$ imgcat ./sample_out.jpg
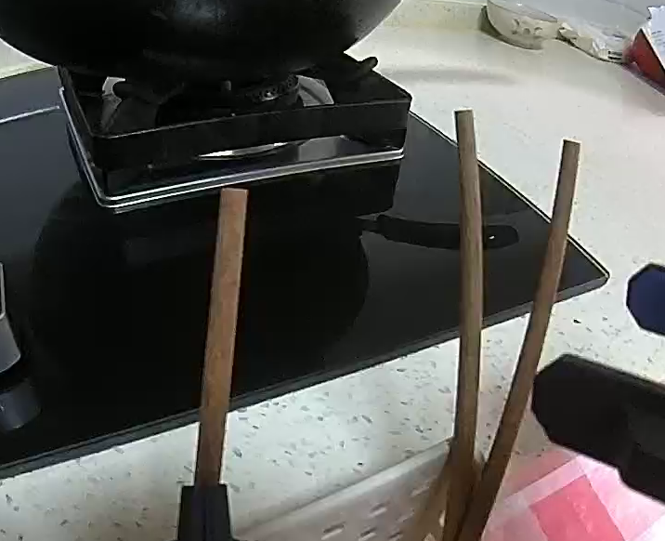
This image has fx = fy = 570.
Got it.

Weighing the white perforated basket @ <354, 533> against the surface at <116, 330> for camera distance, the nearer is the white perforated basket @ <354, 533>.
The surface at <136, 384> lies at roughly 0.224 m from the camera.
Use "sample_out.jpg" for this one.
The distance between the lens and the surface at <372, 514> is 0.167 m.
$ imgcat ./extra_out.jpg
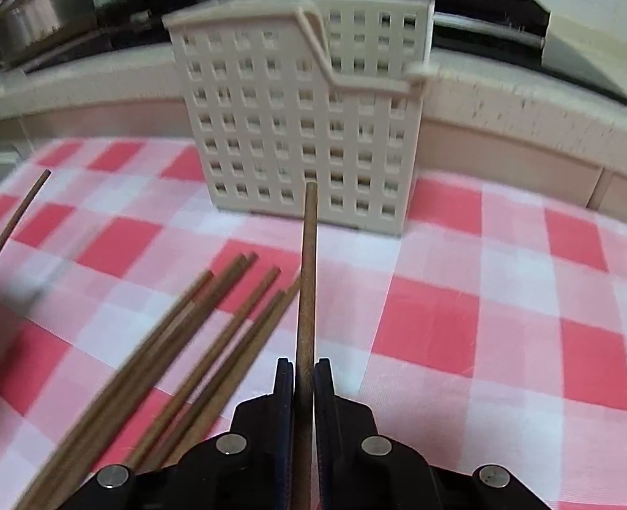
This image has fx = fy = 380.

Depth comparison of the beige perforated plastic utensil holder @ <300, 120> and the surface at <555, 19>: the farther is the surface at <555, 19>.
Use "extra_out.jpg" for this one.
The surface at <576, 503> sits 0.118 m from the camera.
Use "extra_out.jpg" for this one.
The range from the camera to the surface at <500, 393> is 0.167 m.
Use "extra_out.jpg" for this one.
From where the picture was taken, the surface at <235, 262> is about 0.236 m away.
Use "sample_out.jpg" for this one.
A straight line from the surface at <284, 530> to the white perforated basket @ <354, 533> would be 0.033 m long.
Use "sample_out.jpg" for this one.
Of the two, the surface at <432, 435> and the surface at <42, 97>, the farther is the surface at <42, 97>.
